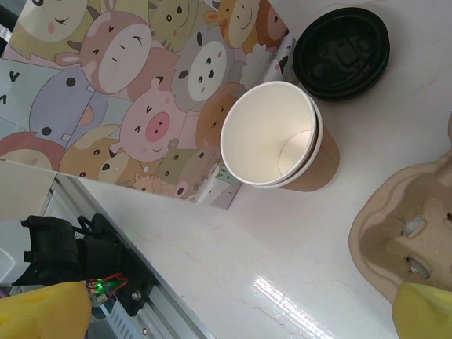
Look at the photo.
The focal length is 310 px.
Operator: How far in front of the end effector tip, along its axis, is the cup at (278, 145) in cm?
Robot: 25 cm ahead.
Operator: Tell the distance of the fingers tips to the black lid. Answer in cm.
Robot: About 30 cm from the black lid.
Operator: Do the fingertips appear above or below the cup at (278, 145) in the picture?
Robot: In the picture, the fingertips are below the cup at (278, 145).
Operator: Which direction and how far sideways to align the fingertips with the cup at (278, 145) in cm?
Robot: Looks like 4 cm right.
